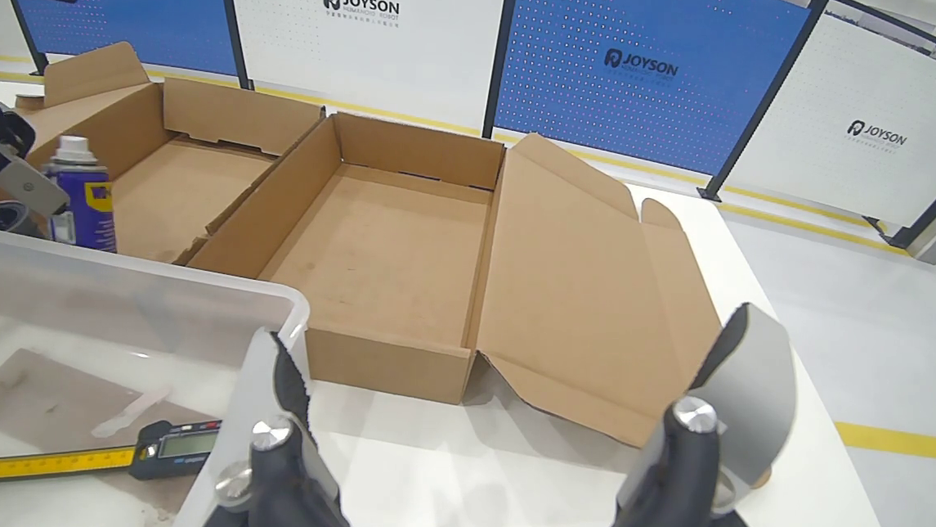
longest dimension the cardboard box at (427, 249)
47.6 cm
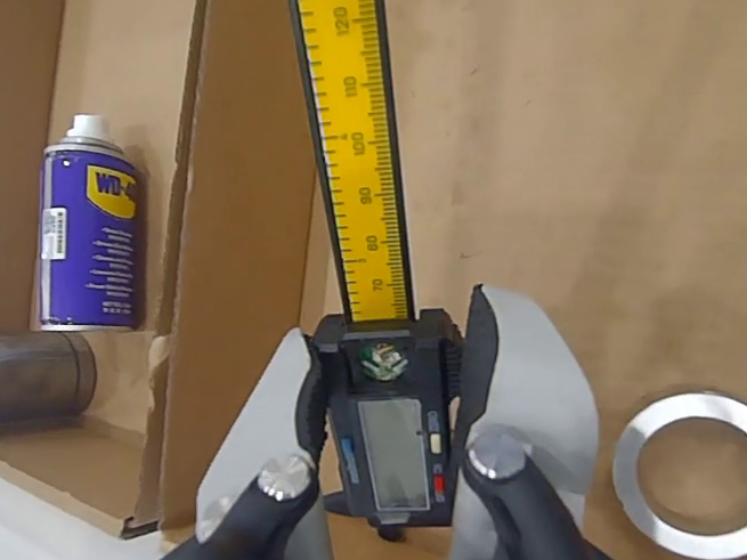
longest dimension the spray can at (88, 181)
11.1 cm
